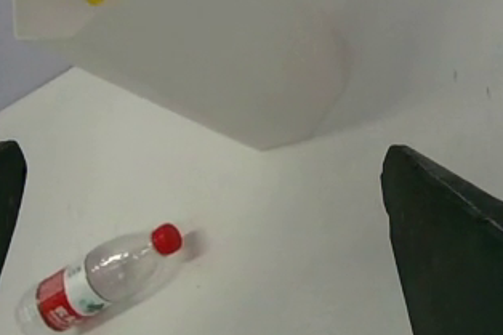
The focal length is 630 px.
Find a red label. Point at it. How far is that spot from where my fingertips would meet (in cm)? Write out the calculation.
Where the fingertips would meet: at (199, 159), depth ≈ 14.9 cm
Red label: at (58, 314), depth ≈ 68.3 cm
Forward = object depth - fingertip depth = 68.3 - 14.9 = 53.4 cm
Right of the fingertips ≈ -17.5 cm
Down from the fingertips ≈ 23.9 cm
Straight-line distance = √(forward² + right² + down²) = √(53.4² + (-17.5)² + 23.9²) = 61.1 cm
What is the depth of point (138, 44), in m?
0.472
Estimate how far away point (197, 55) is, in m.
0.500
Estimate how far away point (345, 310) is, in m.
0.537
